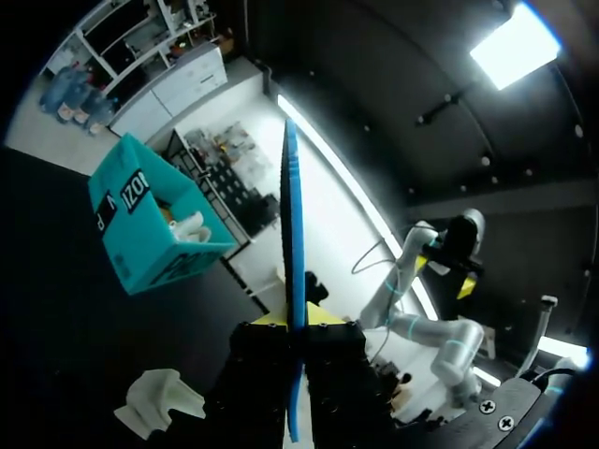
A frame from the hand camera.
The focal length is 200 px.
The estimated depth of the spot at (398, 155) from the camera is 2.72 meters.
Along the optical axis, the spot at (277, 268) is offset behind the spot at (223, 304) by 2.57 meters.
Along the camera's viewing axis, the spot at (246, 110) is 3.25 meters out.
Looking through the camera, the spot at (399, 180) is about 3.10 meters away.
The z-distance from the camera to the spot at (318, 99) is 3.06 meters.
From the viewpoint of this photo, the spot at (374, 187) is 3.16 meters away.
